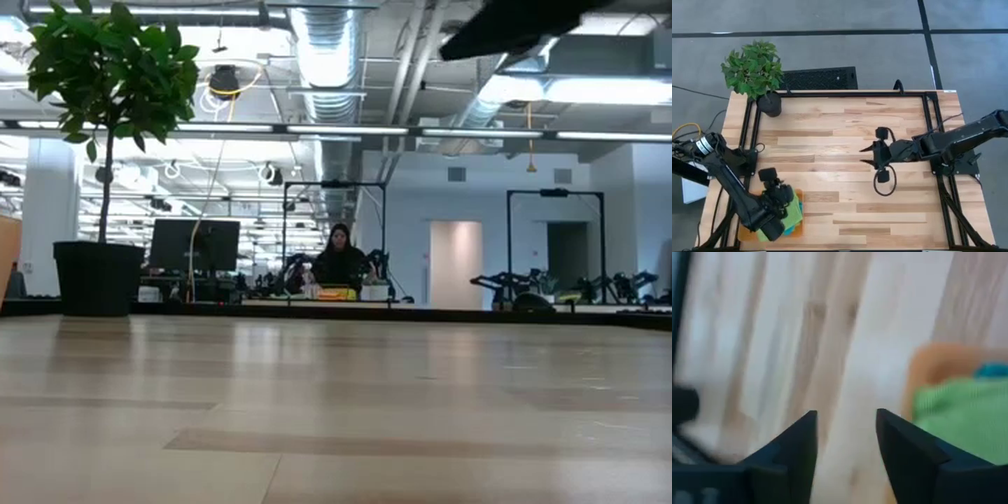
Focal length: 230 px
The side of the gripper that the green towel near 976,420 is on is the right.
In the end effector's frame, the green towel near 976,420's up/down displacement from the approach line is 0.023 m down.
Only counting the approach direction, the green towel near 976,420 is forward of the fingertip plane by 0.040 m.
